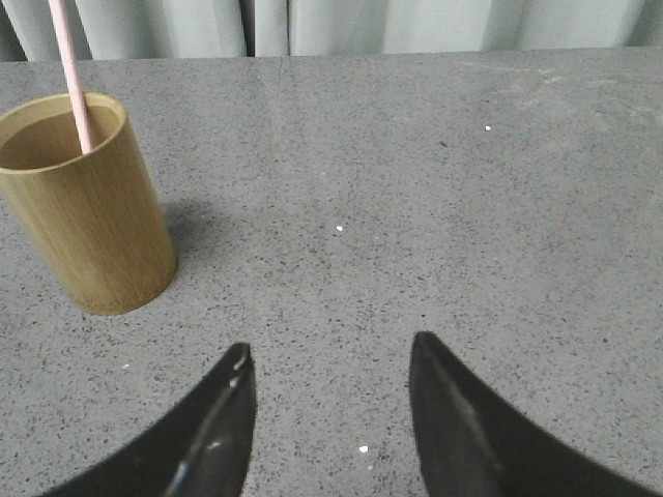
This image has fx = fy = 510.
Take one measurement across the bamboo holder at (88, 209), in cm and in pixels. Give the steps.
Actual size ≈ 14.6 cm
Opposite edges: (44, 97), (120, 313)
Size in the image = √((120 - 44)² + (313 - 97)²) = 229 px
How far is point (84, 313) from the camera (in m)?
0.358
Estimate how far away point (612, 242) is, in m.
0.397
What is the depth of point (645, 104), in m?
0.535
